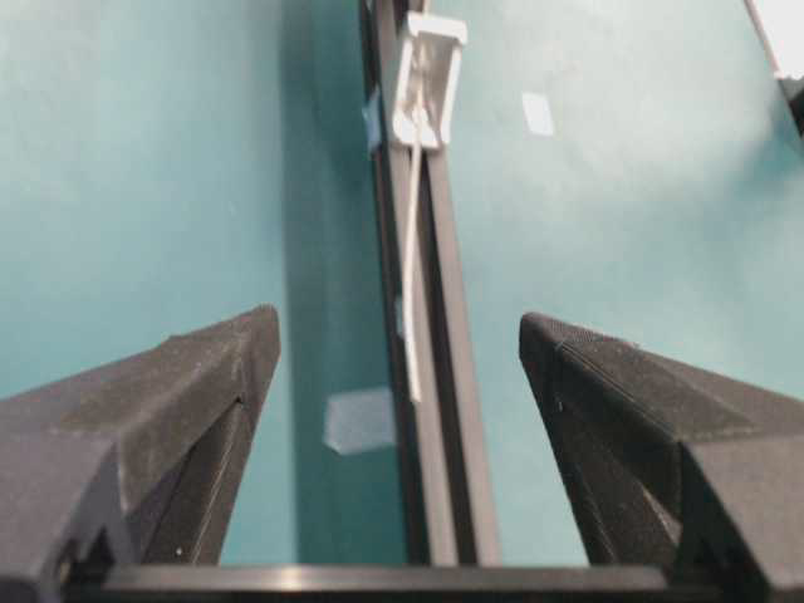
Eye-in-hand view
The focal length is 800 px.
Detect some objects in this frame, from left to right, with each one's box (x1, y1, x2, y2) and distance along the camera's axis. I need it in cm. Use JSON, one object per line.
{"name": "metal rail", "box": [361, 1, 499, 565], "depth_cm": 21.6}
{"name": "white plastic clip", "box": [387, 13, 467, 149], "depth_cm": 25.4}

